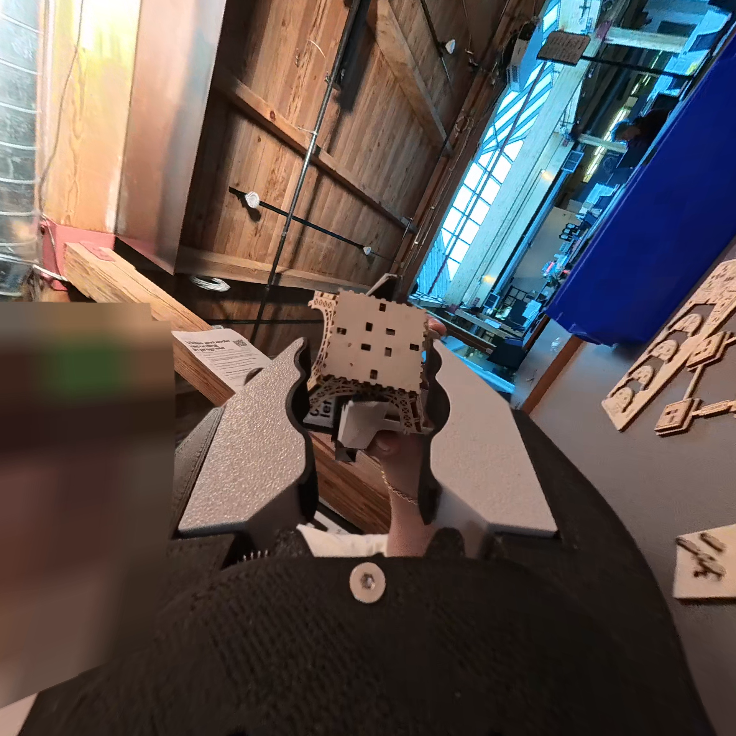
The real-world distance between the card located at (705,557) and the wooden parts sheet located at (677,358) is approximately 0.187 meters.
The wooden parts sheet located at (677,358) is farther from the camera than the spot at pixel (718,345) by 0.044 meters.
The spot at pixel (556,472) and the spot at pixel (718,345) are 0.247 meters apart.
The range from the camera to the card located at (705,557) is 0.137 meters.
